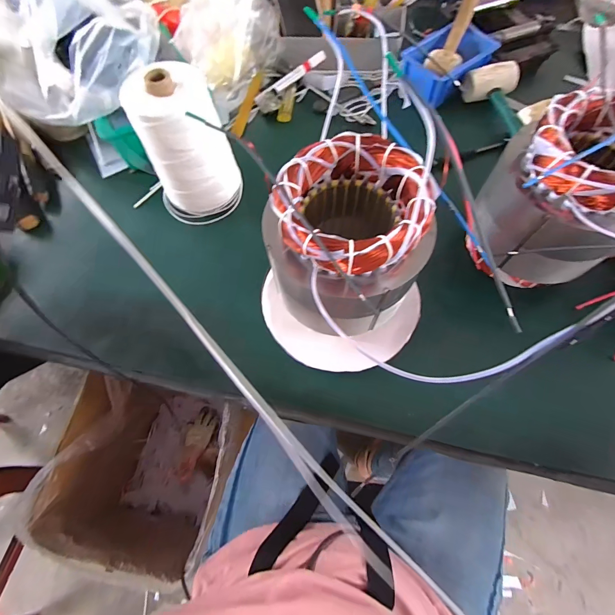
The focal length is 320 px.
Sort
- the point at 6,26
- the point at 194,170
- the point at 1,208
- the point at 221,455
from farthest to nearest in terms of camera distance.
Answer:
1. the point at 221,455
2. the point at 194,170
3. the point at 6,26
4. the point at 1,208

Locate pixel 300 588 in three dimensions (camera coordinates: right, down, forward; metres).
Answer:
(-0.008, 0.297, 0.344)

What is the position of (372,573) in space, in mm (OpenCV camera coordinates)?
(76, 310, 379)

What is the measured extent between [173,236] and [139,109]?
17.0cm

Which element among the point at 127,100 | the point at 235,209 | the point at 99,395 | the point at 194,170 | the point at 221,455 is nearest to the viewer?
the point at 127,100

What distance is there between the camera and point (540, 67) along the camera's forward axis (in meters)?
0.60

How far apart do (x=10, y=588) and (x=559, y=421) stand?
1.37m

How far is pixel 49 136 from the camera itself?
0.57 m

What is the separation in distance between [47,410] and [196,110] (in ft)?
3.92

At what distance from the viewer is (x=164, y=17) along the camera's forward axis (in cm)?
57.7

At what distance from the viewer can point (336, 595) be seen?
0.34 metres

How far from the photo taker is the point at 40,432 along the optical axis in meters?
1.10

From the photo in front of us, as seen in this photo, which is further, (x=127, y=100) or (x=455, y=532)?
(x=455, y=532)

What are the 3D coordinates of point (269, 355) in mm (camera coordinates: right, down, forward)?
(-47, 59, 400)

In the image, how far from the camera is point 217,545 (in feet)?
1.63

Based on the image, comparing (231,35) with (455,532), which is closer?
(455,532)

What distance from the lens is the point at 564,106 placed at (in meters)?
0.31

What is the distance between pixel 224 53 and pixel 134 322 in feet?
1.55

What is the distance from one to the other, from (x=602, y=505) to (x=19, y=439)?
1.88m

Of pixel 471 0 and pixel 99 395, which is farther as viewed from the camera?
pixel 99 395

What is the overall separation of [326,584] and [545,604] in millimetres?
945

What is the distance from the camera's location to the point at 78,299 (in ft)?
1.47

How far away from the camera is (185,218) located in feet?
1.66
